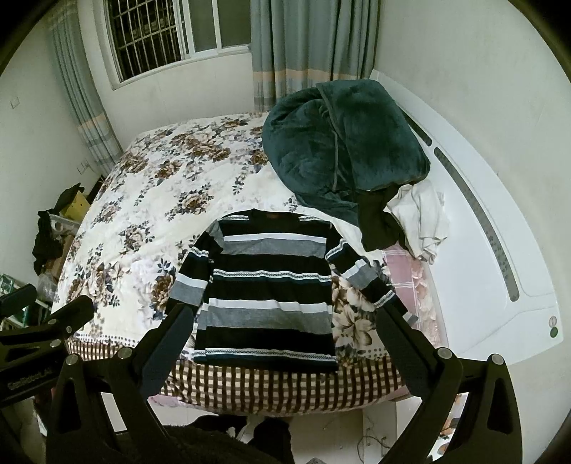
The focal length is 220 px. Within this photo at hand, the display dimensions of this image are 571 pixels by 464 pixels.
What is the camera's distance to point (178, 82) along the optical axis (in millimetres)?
1324

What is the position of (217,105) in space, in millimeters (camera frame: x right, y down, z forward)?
(-550, -1127, 1543)

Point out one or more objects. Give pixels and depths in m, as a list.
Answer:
- white cloth (421, 217): 0.705 m
- black garment (375, 229): 0.850 m
- striped sweater (267, 289): 0.723 m
- dark green blanket (342, 142): 0.919 m
- bed (142, 199): 0.989 m

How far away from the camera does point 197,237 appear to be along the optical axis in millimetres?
859

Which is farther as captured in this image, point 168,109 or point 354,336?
point 168,109

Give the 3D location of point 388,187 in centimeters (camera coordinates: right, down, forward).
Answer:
(45.1, -23.7, 87.4)

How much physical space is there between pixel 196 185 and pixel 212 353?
77.8 centimetres

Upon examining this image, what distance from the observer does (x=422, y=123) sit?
774 mm

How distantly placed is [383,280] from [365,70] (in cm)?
148.1

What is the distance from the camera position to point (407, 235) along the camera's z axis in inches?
29.51

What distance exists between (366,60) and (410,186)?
3.720 feet

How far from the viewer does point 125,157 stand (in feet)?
4.082

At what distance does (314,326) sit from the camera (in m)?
0.646

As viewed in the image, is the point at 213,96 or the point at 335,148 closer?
the point at 335,148

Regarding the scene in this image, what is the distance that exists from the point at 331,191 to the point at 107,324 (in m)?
1.075

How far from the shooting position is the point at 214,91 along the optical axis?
4.730 ft

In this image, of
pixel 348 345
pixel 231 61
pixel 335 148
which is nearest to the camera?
pixel 348 345

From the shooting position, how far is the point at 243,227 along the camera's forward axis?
87.8 centimetres
